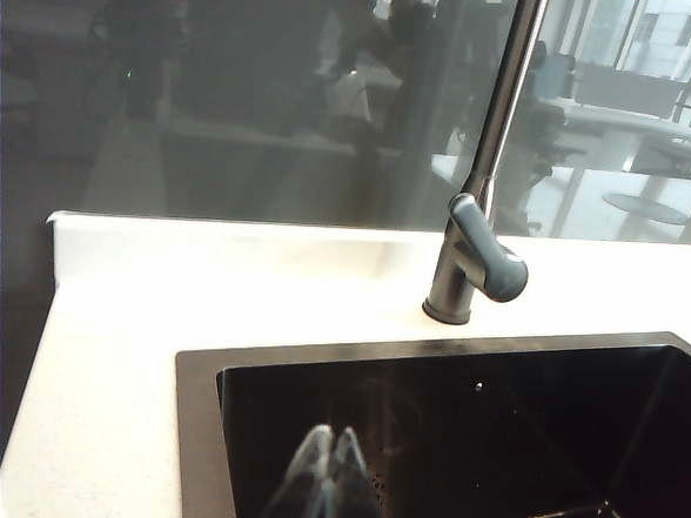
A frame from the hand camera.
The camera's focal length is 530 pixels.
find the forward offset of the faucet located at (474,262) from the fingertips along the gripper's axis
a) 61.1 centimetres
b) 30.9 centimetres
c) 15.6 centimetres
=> b
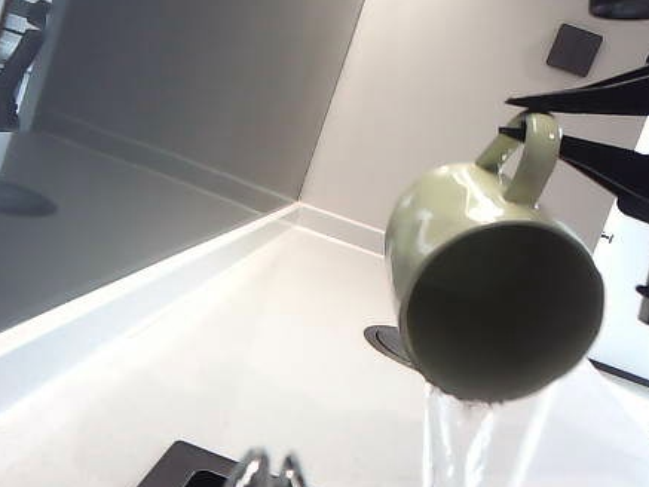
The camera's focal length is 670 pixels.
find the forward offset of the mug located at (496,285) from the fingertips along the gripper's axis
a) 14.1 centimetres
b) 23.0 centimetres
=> b
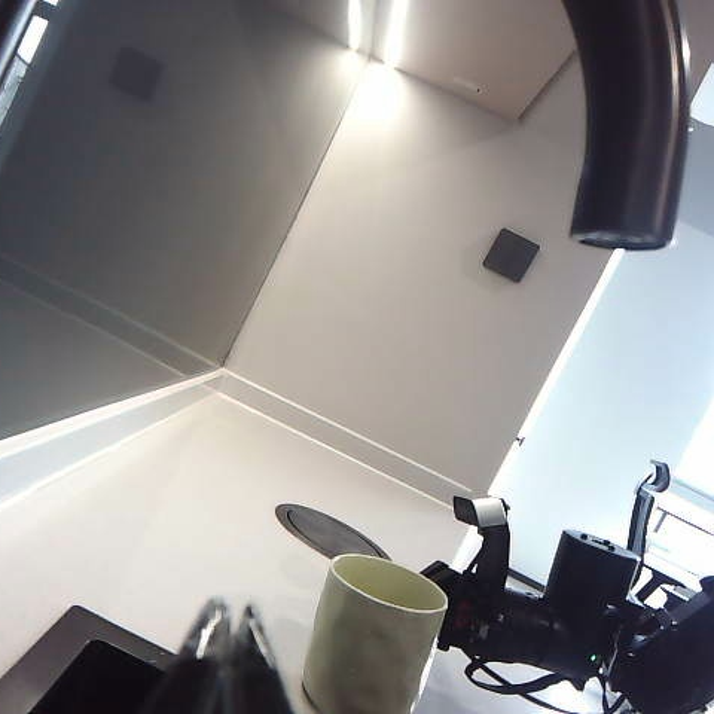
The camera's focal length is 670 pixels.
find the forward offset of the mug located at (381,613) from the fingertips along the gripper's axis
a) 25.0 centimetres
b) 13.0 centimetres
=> a
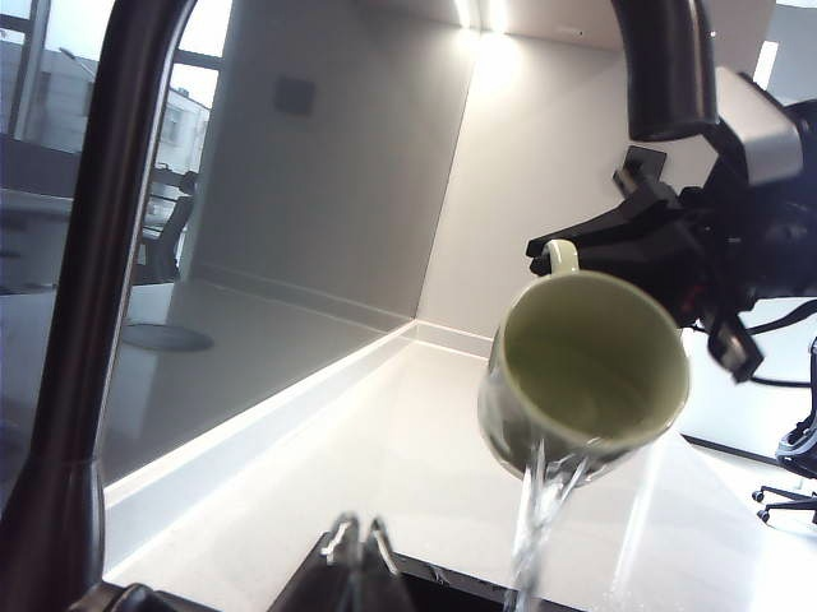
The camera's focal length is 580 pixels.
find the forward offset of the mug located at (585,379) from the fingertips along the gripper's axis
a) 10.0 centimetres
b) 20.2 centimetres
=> b
